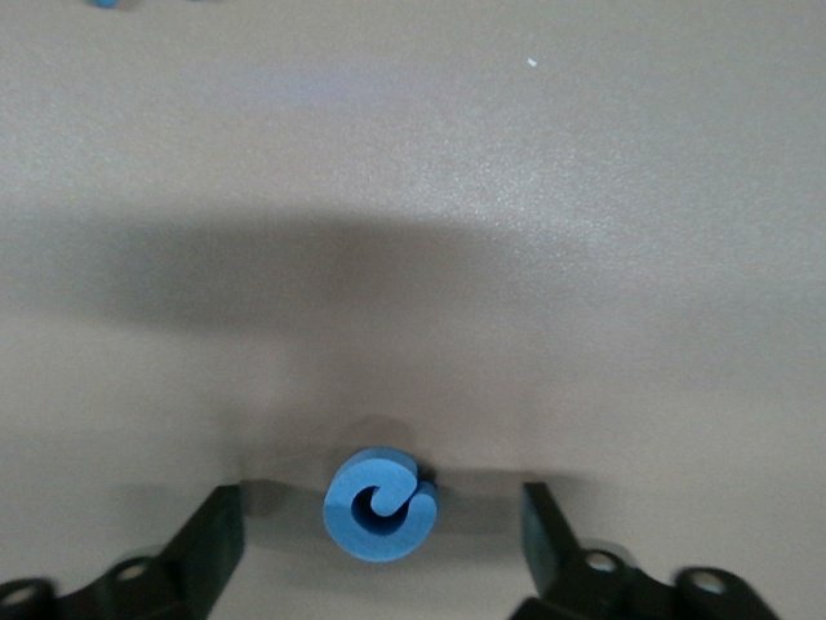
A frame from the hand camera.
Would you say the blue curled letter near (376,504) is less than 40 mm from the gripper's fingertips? yes
